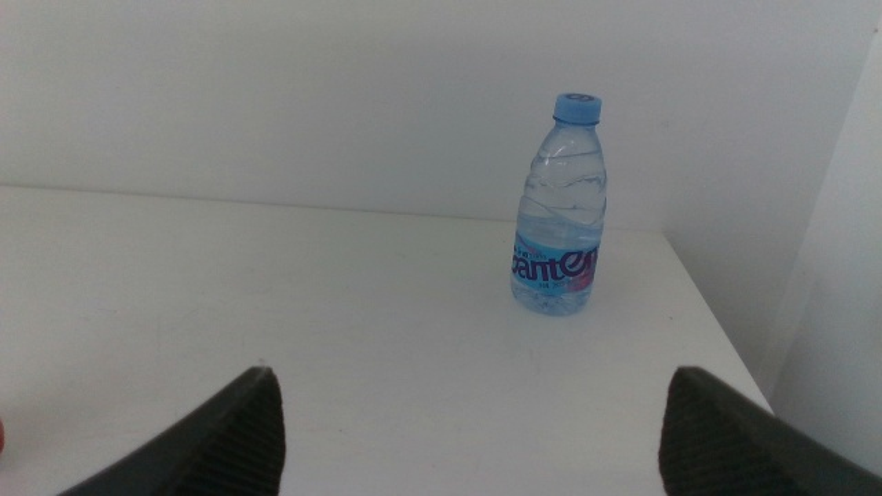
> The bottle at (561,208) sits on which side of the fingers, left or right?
right
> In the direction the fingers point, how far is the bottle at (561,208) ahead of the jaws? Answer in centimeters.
32.9 cm
